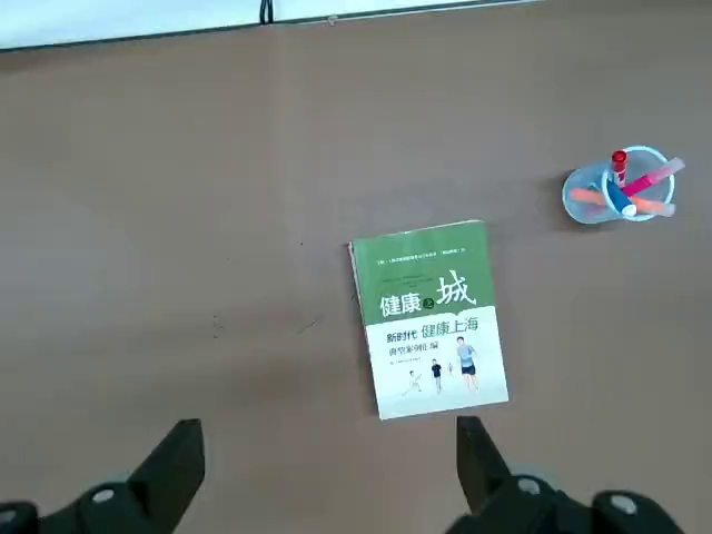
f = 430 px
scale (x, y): Scale not visible
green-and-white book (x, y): (431, 316)
